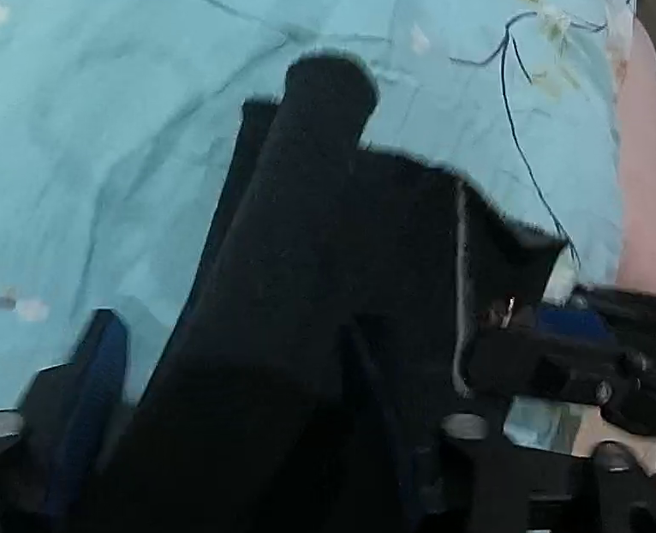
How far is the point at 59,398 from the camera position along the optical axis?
0.262 feet

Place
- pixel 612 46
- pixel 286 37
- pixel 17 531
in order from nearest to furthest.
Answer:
pixel 17 531 → pixel 286 37 → pixel 612 46

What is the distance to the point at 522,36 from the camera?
21.3 centimetres

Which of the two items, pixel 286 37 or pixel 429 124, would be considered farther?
pixel 429 124

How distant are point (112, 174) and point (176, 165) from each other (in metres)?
0.02

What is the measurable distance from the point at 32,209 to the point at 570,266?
19.0cm

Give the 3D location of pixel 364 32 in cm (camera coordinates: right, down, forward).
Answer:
(1.4, -7.6, 16.2)

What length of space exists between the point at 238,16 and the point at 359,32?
0.04 meters

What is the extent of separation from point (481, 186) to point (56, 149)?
138 mm

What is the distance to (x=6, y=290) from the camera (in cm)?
10.4

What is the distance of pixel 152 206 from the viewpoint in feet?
0.41

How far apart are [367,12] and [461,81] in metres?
0.04

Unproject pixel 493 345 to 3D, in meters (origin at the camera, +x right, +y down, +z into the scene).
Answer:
(0.046, 0.023, 0.141)

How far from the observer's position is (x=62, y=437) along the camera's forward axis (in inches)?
2.87

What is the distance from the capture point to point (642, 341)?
0.607 feet

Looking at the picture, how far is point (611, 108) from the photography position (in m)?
0.24

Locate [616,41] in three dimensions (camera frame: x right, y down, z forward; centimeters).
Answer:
(17.8, -12.2, 26.0)

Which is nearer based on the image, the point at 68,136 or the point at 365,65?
the point at 68,136

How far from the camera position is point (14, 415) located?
0.07 m

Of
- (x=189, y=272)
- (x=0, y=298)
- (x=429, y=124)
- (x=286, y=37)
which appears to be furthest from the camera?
(x=429, y=124)

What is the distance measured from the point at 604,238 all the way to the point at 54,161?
0.22 m

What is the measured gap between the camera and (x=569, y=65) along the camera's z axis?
8.92 inches

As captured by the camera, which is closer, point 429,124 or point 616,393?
point 616,393
